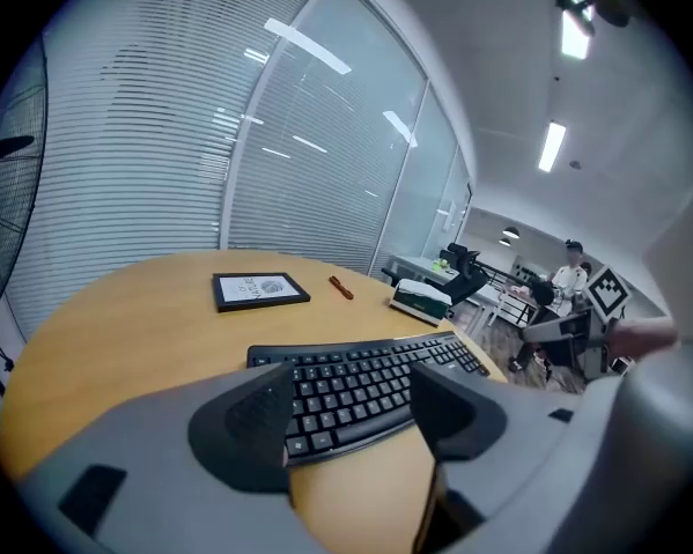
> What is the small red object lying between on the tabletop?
It lies between the black picture frame and the tissue box.
> How far is the spot at (x=300, y=413) from me, looking through this camera?
About 14.4 cm.
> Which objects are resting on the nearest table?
Keyboard, black picture frame, small red object, tissue box
> distance camera the keyboard at (x=360, y=385)
About 19.1 cm.
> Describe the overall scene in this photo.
A wooden-topped table with a few objects on it stands beside glass partitions with horizontal blinds in an office-like room. The dark and grey jaws of a gripper fill the foreground. Farther back on the right are more desks, a black chair and people under bright ceiling lights.
